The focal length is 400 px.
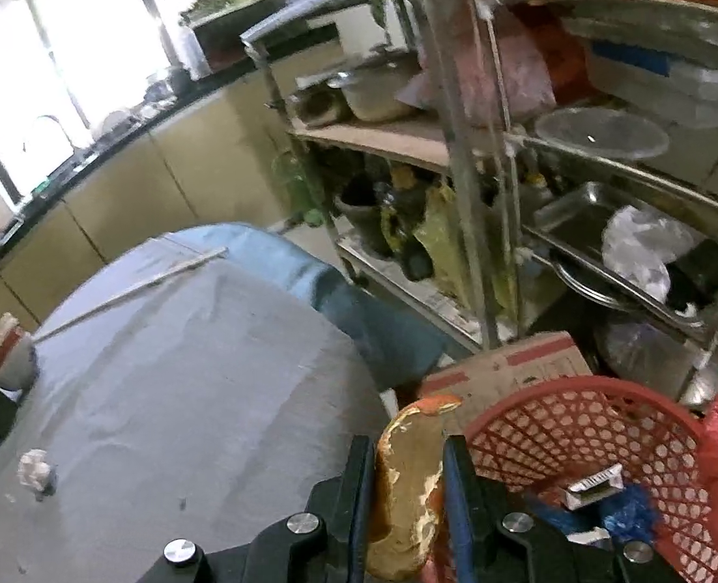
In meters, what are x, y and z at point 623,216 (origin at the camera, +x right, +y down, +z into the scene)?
(0.383, -0.124, 0.491)

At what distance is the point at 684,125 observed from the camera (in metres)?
0.39

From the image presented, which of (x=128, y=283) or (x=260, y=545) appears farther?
(x=128, y=283)

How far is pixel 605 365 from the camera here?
0.60 m

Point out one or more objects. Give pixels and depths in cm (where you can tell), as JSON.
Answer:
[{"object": "small crumpled white wad", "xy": [36, 468]}, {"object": "cardboard box", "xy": [522, 364], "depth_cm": 45.8}, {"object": "table", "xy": [176, 393], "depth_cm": 34.8}, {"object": "red plastic basket", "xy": [600, 452], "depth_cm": 29.9}, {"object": "metal rack", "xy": [632, 172], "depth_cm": 32.8}]

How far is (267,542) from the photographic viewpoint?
0.07 m

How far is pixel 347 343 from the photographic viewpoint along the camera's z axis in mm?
316

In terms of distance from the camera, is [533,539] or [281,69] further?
[281,69]

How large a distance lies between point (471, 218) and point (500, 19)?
0.34 meters

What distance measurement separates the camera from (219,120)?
141.9 centimetres

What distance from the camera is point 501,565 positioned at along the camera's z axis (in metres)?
0.06

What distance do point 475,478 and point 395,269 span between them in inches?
37.33

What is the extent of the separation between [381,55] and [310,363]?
0.68 m

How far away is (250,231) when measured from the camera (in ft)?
1.79

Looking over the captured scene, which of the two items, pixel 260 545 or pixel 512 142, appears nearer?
pixel 260 545

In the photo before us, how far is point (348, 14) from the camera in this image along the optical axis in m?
1.29

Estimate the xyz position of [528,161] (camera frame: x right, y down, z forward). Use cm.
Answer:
(36.2, -29.6, 79.5)

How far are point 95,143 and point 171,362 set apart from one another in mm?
1473
